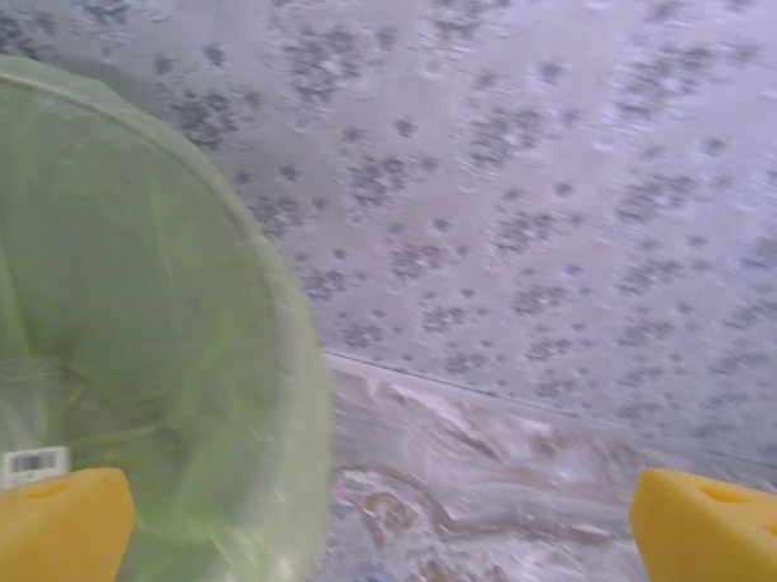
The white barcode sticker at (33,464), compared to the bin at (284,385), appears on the left side in the image.
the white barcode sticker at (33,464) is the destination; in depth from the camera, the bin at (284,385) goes farther
